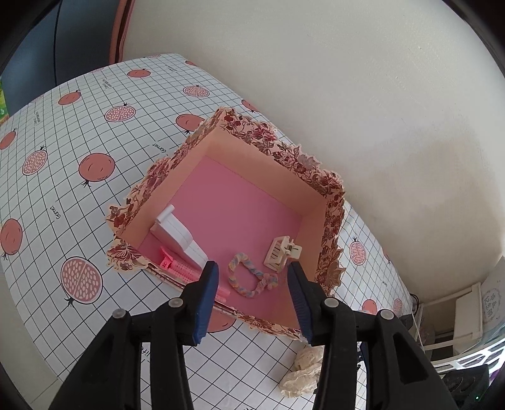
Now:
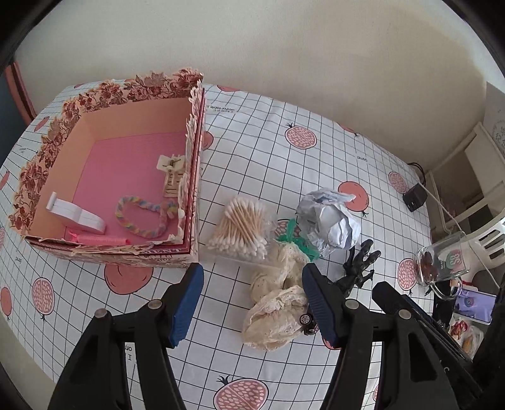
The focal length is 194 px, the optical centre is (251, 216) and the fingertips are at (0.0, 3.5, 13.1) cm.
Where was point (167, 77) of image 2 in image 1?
[318, 168]
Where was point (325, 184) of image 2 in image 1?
[358, 297]
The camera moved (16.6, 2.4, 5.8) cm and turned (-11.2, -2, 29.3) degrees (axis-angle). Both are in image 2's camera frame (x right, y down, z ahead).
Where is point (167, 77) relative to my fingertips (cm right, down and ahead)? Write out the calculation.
Match in image 1: (318, 168)
Lens distortion: too large to triangulate
Depth by eye ≈ 19.8 cm
Right of the camera ≈ -11.6 cm
Down from the camera ≈ -19.2 cm
Offset = (right, down, depth) - fingertips = (-11.6, -19.2, 19.8) - (0.0, 3.5, 13.1) = (-11.6, -22.7, 6.7) cm
Is that point where the fingertips would close? no
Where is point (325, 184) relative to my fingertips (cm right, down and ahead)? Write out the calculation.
Match in image 1: (358, 297)
Lens distortion: too large to triangulate
Depth by eye ≈ 30.3 cm
Right of the camera ≈ 12.2 cm
Down from the camera ≈ -5.4 cm
Offset = (right, down, depth) - fingertips = (12.2, -5.4, 30.3) - (0.0, 3.5, 13.1) = (12.2, -8.9, 17.2) cm
Is that point where the fingertips would close? no
